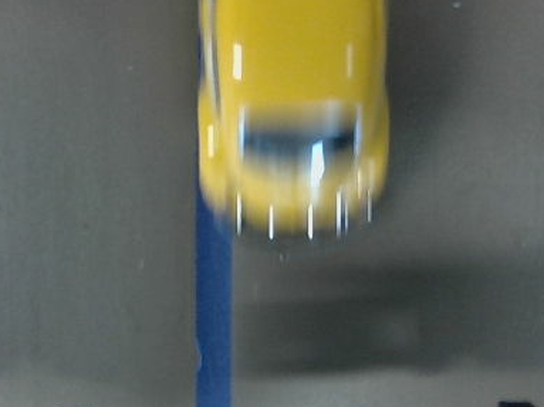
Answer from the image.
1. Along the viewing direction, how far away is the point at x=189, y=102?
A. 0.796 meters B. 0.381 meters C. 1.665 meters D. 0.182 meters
D
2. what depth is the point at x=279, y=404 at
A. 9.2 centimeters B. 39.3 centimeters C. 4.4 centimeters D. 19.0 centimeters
D
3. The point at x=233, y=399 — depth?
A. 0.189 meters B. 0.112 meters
A
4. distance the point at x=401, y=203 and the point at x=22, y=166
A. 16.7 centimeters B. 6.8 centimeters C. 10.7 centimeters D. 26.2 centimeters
C
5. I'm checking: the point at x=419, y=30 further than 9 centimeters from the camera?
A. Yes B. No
A
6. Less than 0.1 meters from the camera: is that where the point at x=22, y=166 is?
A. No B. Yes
A
